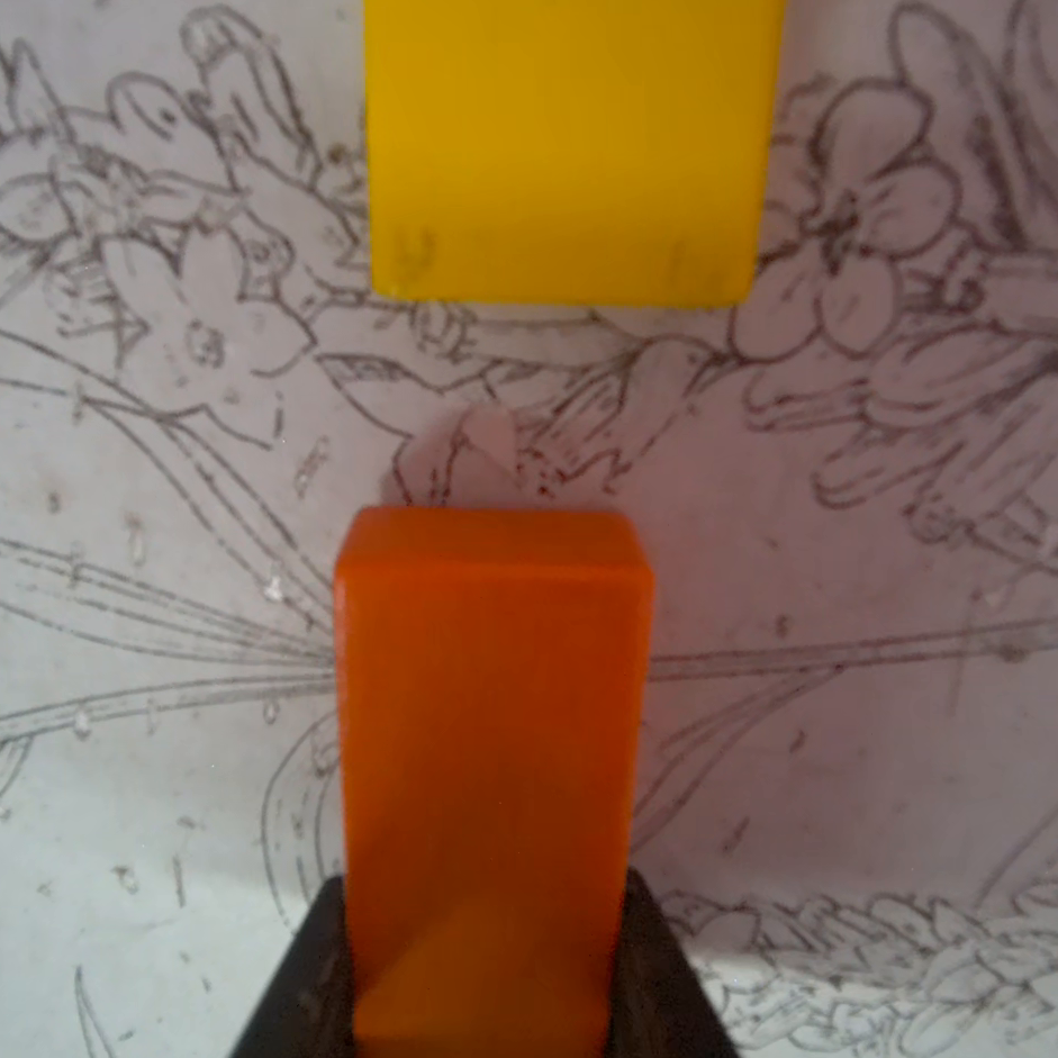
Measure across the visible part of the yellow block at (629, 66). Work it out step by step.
Physical span ≈ 3.1 cm
Opposite edges: (367, 66), (776, 66)
Span in the image = 776 − 367 = 409 px
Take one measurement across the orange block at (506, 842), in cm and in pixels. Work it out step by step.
Physical span ≈ 2.9 cm
Opposite edges: (346, 842), (626, 842)
Span in the image = 626 − 346 = 280 px
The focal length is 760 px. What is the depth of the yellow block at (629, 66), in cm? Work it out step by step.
Depth = focal length × physical span ÷ span in the image = 760 × 3.1 ÷ 409 = 5.8 cm
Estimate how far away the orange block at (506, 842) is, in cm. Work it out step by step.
Depth = focal length × physical span ÷ span in the image = 760 × 2.9 ÷ 280 = 7.9 cm
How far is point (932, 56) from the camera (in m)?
0.07
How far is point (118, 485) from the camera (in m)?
0.09
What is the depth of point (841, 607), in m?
0.08
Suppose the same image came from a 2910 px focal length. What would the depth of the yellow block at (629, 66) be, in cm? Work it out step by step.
Depth = focal length × physical span ÷ span in the image = 2910 × 3.1 ÷ 409 = 22.1 cm
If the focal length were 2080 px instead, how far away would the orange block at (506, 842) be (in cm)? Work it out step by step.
Depth = focal length × physical span ÷ span in the image = 2080 × 2.9 ÷ 280 = 21.5 cm
